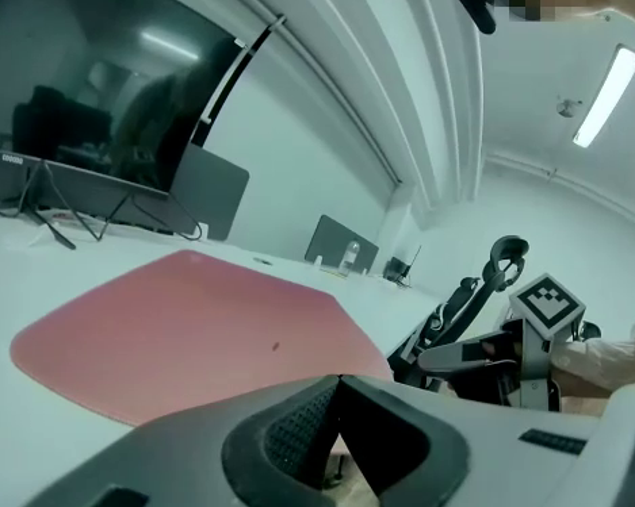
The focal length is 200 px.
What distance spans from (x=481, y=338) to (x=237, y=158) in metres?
0.998

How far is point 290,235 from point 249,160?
0.483 metres

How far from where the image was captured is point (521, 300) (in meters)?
0.150

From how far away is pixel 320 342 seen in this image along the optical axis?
27.1cm

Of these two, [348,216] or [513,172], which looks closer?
[348,216]

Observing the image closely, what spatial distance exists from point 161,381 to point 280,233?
1065 mm

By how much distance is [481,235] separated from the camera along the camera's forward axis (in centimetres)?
224.1

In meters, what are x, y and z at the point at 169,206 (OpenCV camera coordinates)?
(-0.388, -0.130, 0.482)

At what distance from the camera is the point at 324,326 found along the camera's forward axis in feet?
1.089

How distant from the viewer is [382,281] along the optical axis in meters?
1.538

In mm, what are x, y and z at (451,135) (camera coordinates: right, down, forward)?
(991, -927, 1271)

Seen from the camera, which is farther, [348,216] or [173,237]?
[348,216]

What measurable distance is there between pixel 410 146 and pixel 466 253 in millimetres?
1636

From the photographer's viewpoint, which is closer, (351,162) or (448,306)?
(351,162)

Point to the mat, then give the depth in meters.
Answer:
[187,335], 0.181 meters

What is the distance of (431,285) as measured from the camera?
2.468 m

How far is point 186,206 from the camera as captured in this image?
0.517 m

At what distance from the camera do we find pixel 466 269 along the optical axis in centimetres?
227.2
